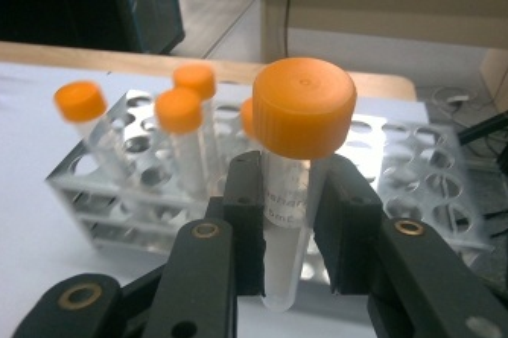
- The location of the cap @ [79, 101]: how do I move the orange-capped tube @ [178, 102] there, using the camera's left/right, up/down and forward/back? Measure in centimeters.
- Left 4.7 centimeters, then up 0.2 centimeters, then forward 0.5 centimeters.
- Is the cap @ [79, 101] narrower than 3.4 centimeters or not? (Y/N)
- Y.
